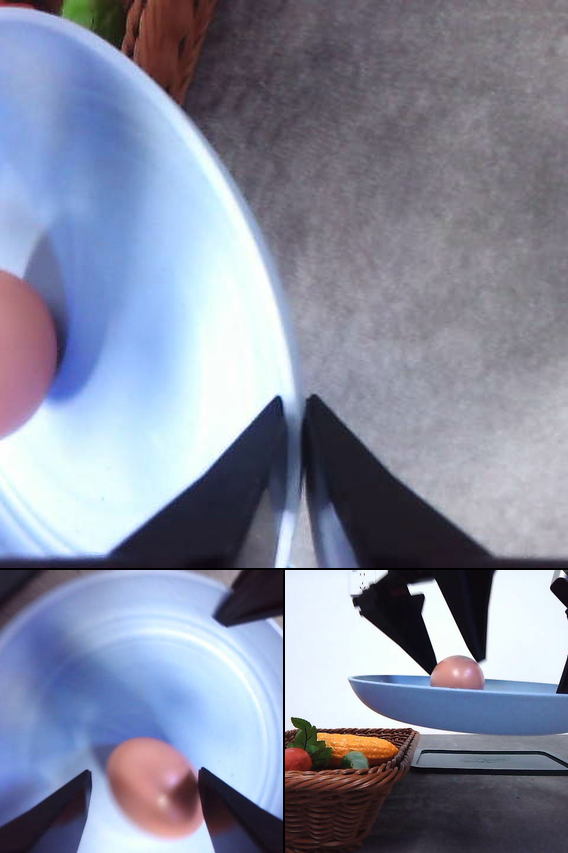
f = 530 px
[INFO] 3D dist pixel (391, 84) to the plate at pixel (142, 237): 0.129 m
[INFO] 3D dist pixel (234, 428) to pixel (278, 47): 0.185 m
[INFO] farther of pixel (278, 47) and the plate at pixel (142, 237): pixel (278, 47)
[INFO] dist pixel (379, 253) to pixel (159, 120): 0.120 m
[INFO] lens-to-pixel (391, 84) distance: 0.223 m
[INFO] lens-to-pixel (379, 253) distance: 0.227 m
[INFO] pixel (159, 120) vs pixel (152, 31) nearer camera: pixel (159, 120)
